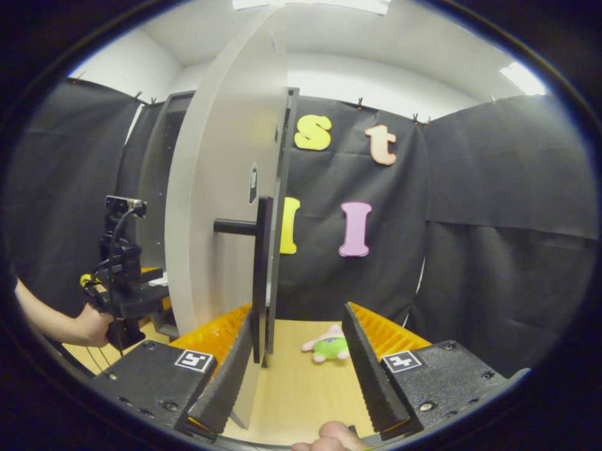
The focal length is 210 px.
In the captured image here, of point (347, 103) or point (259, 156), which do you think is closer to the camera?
point (259, 156)

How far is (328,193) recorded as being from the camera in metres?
0.952

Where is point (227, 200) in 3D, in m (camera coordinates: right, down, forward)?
(-0.061, -0.024, 0.159)

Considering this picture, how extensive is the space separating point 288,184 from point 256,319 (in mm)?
882

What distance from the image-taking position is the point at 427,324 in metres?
0.772

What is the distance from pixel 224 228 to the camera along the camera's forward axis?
0.133 m

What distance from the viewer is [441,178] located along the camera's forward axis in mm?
826

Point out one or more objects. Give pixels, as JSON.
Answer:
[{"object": "door handle", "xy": [259, 275]}]

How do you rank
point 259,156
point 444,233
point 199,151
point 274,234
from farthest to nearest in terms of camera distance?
1. point 444,233
2. point 274,234
3. point 259,156
4. point 199,151

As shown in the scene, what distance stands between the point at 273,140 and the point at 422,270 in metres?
1.043

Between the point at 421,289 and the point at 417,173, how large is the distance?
72.6 centimetres

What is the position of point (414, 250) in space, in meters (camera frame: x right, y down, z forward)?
(0.609, 0.146, 0.942)

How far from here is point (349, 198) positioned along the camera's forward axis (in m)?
0.951

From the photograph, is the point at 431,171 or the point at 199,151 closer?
the point at 199,151

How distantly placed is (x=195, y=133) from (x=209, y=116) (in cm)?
1.6

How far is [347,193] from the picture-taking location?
0.951m

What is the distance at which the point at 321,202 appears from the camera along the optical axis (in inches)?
37.42

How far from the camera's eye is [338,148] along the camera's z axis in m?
0.954
